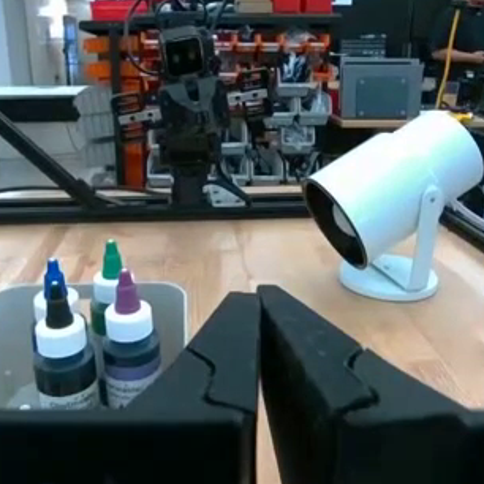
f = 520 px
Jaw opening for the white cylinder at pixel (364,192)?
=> Around 8.3 centimetres.
